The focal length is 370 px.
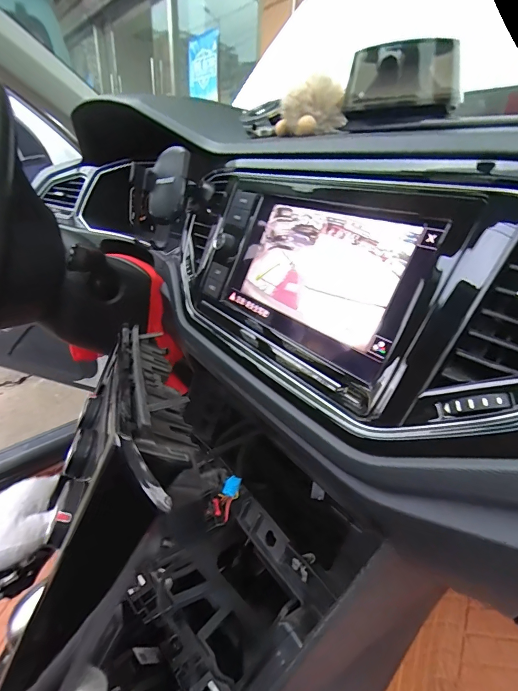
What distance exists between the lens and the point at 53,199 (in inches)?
27.72

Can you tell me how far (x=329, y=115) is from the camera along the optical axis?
35.3cm

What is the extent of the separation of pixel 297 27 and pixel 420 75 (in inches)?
44.73

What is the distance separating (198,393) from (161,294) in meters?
0.167

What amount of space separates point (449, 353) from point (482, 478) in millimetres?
64

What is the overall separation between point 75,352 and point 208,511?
41.2 centimetres

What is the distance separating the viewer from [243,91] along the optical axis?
1147 millimetres

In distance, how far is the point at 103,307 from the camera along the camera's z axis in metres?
0.509

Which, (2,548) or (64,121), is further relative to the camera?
(64,121)

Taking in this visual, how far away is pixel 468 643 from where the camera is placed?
0.622 m

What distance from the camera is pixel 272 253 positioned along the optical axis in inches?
12.65

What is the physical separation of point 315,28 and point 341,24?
0.107 metres

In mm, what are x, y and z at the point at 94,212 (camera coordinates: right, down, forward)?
(-314, -253, 708)

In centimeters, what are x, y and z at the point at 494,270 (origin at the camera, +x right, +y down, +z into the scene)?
(12.1, -3.9, 19.2)

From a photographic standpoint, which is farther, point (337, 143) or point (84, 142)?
point (84, 142)

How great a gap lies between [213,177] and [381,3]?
4.358 feet

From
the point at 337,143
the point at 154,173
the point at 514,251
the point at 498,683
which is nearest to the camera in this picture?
the point at 514,251

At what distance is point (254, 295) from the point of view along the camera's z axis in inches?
12.99

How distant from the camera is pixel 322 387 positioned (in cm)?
25.4

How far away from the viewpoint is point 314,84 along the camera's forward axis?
336 mm

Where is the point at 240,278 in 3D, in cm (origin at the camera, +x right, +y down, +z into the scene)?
(-1.7, -6.2, 34.6)

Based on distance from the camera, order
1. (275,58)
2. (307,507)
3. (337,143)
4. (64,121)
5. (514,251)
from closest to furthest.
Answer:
(514,251) < (337,143) < (307,507) < (64,121) < (275,58)

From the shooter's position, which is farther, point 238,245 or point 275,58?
point 275,58
